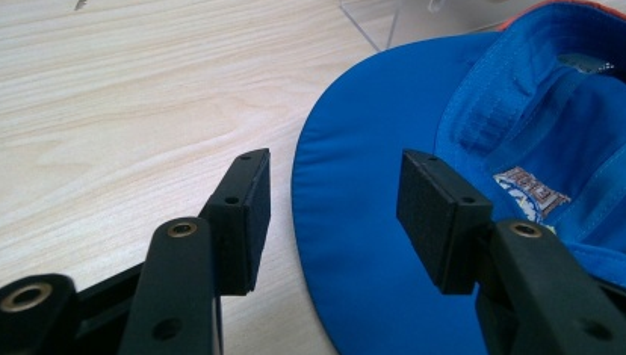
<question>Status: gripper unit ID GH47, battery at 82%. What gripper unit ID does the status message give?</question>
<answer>The gripper unit ID is GH47.</answer>
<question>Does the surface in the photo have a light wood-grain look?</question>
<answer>Yes, it does.</answer>
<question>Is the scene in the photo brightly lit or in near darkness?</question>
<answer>Brightly lit</answer>
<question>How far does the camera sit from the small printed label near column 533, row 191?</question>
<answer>0.157 m</answer>
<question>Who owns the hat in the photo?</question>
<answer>The photo can't tell us who owns the hat.</answer>
